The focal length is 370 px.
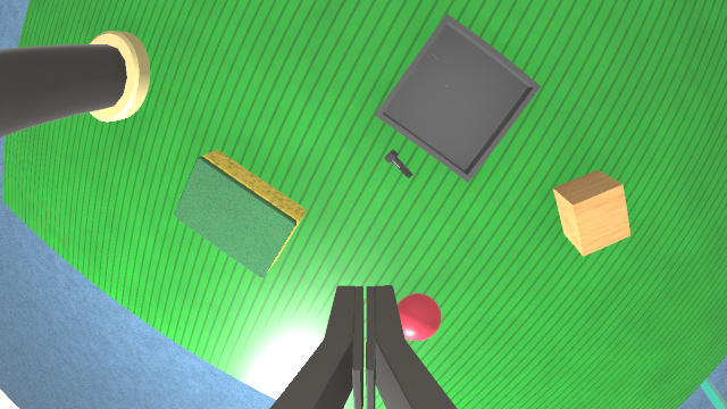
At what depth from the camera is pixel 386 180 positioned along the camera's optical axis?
0.998ft

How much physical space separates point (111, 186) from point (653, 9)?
1.828ft

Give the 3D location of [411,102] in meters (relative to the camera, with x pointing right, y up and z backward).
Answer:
(0.037, 0.078, -0.279)

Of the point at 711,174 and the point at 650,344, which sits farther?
the point at 650,344

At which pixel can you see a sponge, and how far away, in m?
(237,211), 0.293 m

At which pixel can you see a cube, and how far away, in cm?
(592, 211), 24.4 cm

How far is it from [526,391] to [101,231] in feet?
1.722

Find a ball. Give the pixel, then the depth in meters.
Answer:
(419, 316), 0.298 meters

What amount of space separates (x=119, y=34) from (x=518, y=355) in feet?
1.651

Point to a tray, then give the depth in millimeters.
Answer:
(458,98), 273 millimeters

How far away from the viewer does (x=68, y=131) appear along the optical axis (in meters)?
0.332

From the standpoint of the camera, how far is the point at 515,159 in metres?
0.284

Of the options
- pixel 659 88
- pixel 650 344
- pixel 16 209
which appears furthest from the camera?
pixel 16 209

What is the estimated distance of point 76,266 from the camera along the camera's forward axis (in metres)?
0.395

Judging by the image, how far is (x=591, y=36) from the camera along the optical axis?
0.242 m

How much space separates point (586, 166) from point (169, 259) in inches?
16.34

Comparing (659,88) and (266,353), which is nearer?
(659,88)

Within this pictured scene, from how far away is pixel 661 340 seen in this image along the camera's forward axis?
0.320m

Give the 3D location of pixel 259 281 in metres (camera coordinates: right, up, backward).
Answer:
(-0.102, -0.075, -0.353)

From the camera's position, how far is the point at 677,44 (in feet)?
0.746

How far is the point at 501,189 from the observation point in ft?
0.964

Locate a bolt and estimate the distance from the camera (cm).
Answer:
[398,163], 29.1 cm
